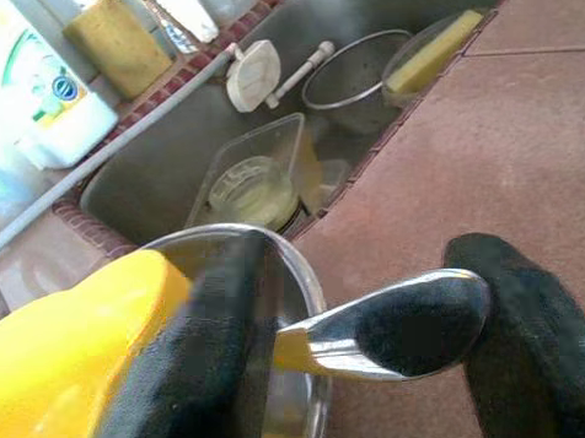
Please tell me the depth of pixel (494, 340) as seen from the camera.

The camera is 73 mm from pixel (494, 340).

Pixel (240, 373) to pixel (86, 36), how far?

It comes to 515 mm.

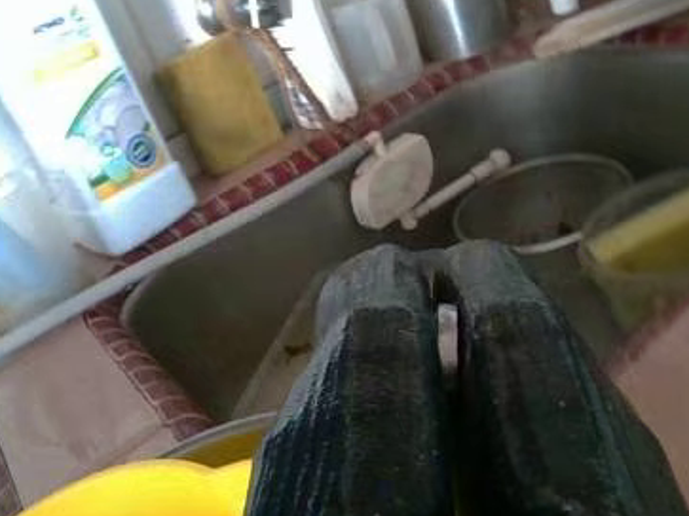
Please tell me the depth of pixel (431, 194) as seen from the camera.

The camera is 589 mm from pixel (431, 194).

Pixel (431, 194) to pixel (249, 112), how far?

It comes to 153 mm.

